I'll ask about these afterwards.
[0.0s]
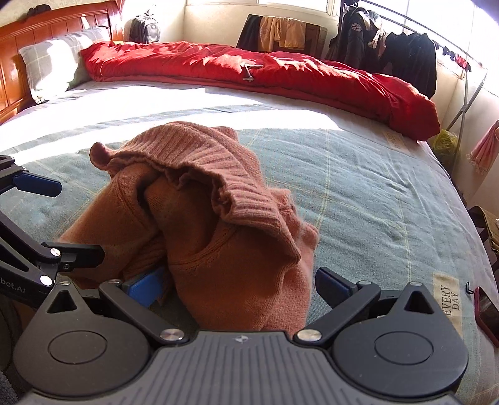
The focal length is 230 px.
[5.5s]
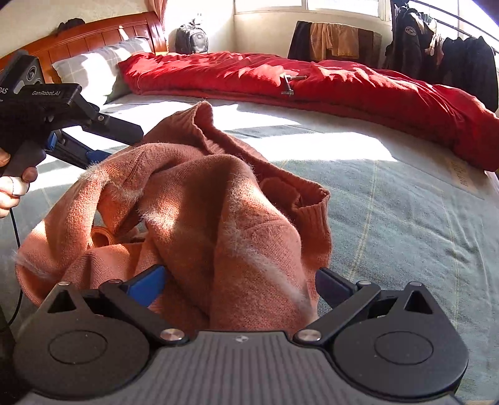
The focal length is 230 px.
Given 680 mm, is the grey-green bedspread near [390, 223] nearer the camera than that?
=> yep
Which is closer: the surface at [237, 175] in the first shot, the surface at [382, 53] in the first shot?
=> surface at [237, 175] in the first shot
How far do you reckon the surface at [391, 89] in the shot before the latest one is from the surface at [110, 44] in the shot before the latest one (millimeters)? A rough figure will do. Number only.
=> 1536
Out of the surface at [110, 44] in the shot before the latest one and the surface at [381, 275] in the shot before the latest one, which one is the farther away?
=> surface at [110, 44] in the shot before the latest one
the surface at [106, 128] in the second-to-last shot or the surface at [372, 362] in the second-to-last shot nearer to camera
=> surface at [372, 362] in the second-to-last shot
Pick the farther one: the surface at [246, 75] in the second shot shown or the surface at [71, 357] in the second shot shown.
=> surface at [246, 75] in the second shot shown
